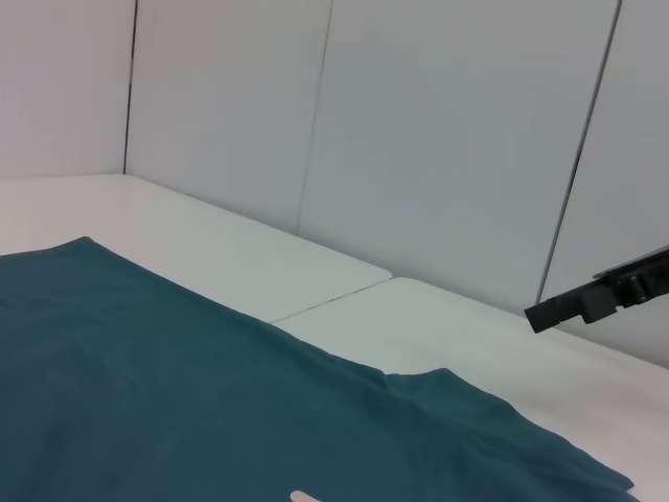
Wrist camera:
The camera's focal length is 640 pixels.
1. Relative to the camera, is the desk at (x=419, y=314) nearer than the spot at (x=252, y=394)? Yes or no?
no
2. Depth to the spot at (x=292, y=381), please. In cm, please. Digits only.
52.3
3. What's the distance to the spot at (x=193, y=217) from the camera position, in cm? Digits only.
95.2
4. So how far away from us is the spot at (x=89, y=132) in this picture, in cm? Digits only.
104.0
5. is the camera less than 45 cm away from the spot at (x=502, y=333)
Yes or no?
no
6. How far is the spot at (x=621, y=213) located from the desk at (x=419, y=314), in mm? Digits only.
258
